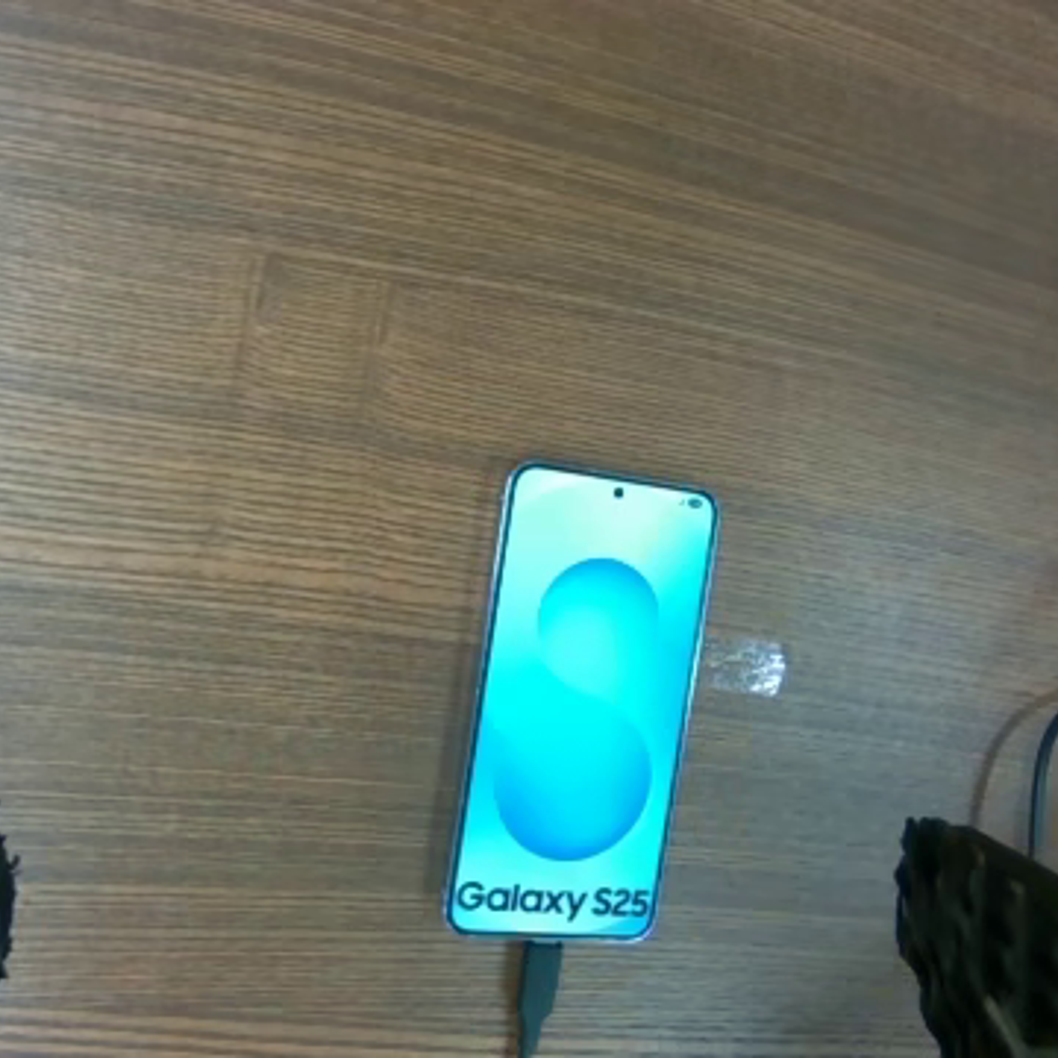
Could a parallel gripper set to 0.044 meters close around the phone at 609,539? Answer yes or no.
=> No.
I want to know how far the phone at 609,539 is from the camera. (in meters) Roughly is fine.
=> ~0.29 meters.
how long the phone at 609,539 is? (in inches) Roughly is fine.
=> ~6 inches.
